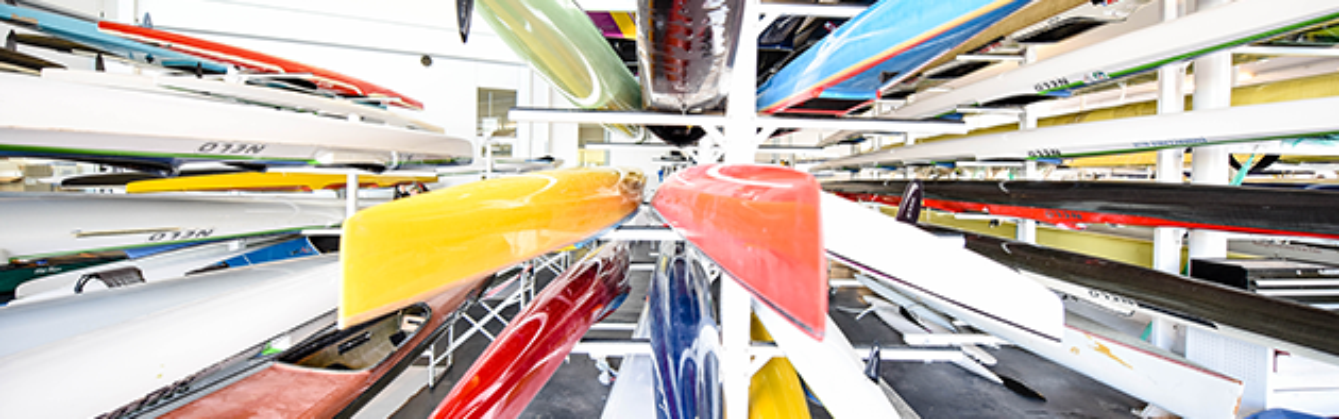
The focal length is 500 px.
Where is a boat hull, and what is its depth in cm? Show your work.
Location: (256, 60)
Edge pixels: (98, 22), (421, 103)
Size in the image = sqrt((421 - 98)**2 + (103 - 22)**2) = 333 px
True size ~ 211.5 cm
Depth = focal length * true size / size in the image = 500 * 211.5 / 333 = 317.6 cm
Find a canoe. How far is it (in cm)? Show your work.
Location: (243, 96)
Edge pixels: (43, 71), (443, 130)
Size in the image = sqrt((443 - 43)**2 + (130 - 71)**2) = 404 px
True size ~ 223.8 cm
Depth = focal length * true size / size in the image = 500 * 223.8 / 404 = 277.0 cm
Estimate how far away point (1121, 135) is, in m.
1.883
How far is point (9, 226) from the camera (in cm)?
175.4
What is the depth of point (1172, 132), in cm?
177.5
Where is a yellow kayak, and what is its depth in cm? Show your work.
Location: (268, 181)
Edge pixels: (126, 186), (436, 179)
Size in the image = sqrt((436 - 126)**2 + (186 - 179)**2) = 310 px
True size ~ 204.5 cm
Depth = focal length * true size / size in the image = 500 * 204.5 / 310 = 329.8 cm
